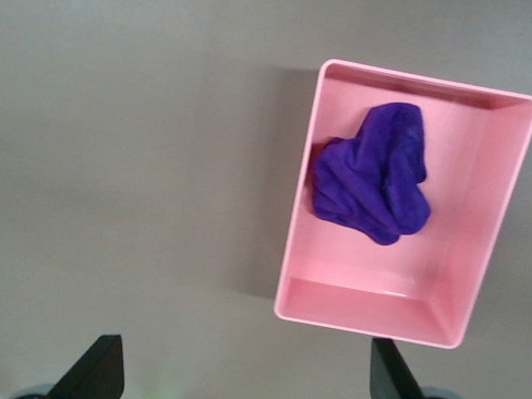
Input: To slide the cloth seen at (375,176) to the horizontal centre of the photo, which way should it move, left or right?
Output: left
Input: Would the pink bin seen at (364,317) mostly fit inside a crop of the image's left half?
Output: no
Input: Right or left: which direction should I push the pink bin seen at (364,317) to close its gap with the photo's centre line?
Output: left
